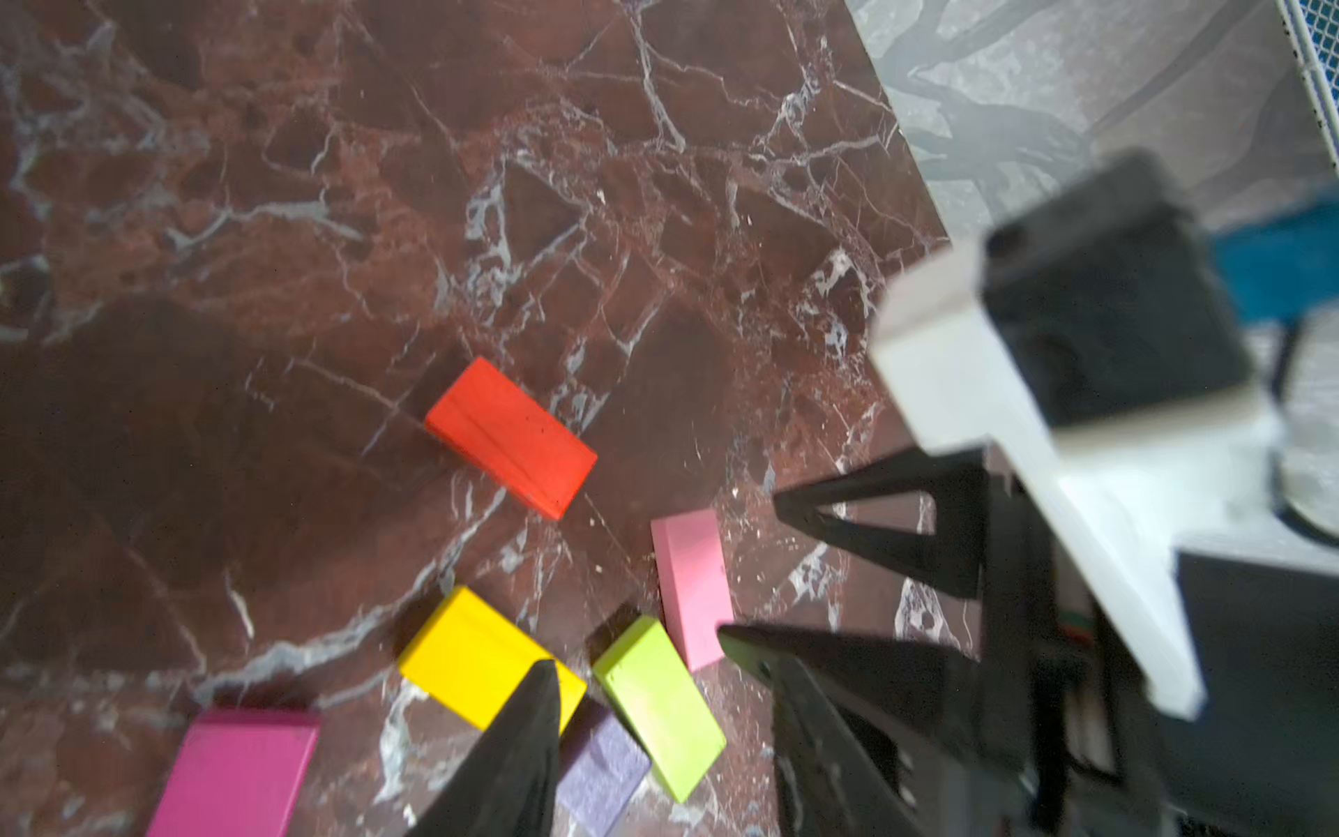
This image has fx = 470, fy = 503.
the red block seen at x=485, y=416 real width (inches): 1.2
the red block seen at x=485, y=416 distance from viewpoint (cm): 17.3
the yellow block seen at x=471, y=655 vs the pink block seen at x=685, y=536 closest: yellow block
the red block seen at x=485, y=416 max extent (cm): 5.9
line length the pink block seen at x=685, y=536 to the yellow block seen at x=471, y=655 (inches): 3.8
